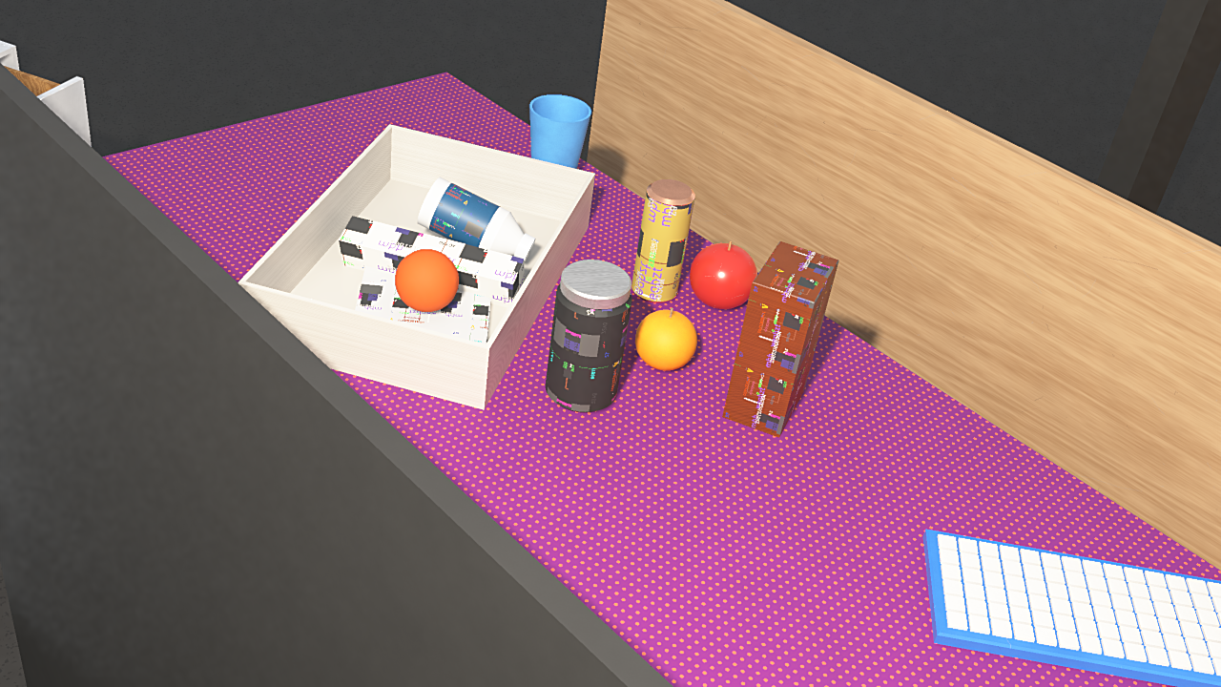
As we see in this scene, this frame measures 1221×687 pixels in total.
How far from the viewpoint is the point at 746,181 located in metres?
1.965

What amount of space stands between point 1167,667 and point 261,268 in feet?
3.000

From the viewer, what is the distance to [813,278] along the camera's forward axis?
48.93 inches

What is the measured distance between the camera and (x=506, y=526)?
1157 millimetres

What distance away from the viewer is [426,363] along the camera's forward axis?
4.166 feet

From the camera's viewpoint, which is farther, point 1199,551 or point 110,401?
point 1199,551

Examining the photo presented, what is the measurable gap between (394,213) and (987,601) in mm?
814

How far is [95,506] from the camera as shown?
1354mm

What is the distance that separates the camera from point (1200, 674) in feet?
3.599

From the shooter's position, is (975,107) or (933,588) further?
(975,107)

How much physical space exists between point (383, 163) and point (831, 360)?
1.928 ft

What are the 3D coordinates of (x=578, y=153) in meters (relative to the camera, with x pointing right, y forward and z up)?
(-0.040, 1.628, 0.237)

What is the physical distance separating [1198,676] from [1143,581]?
0.345ft

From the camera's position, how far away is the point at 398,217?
5.079 ft

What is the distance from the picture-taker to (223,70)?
3.730 meters

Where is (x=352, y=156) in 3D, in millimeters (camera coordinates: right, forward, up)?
(-328, 1659, 238)

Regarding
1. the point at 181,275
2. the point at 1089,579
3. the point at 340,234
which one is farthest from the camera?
the point at 340,234

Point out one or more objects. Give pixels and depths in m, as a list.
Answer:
- keyboard (1073, 611): 1.137 m
- box (778, 338): 1.244 m
